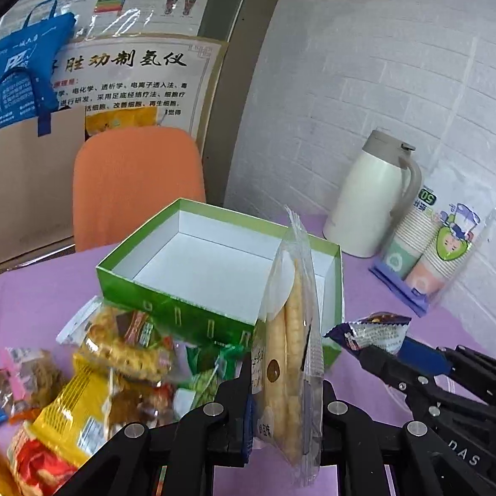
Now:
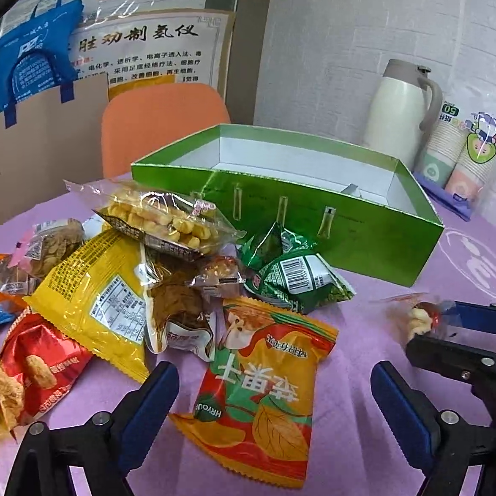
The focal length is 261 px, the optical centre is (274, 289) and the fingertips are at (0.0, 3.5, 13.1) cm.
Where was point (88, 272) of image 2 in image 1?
[70, 415]
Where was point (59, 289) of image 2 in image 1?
[52, 425]
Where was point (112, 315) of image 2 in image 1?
[92, 446]
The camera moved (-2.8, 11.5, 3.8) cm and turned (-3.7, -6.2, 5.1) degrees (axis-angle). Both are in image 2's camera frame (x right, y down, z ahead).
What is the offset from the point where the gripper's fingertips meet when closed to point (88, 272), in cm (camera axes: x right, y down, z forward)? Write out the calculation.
Same point in image 1: (70, 415)
Lens distortion: too large to triangulate
Depth by eye: about 12.2 cm
Right of the camera: about -10.7 cm
Down from the camera: about -1.0 cm
From the fingertips = (right, down, depth) - fingertips = (-10.7, -1.0, 12.2) - (0.0, 3.5, 13.1) = (-10.7, -4.5, -0.9) cm
Is that point where the fingertips would close? no
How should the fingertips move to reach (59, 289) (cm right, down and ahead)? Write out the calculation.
Same point in image 1: (52, 425)
Lens distortion: too large to triangulate
Depth by eye: about 11.3 cm
Right of the camera: about -12.5 cm
Down from the camera: about 0.0 cm
From the fingertips = (right, down, depth) - fingertips = (-12.5, 0.0, 11.3) - (0.0, 3.5, 13.1) = (-12.5, -3.5, -1.8) cm
Is that point where the fingertips would close? no
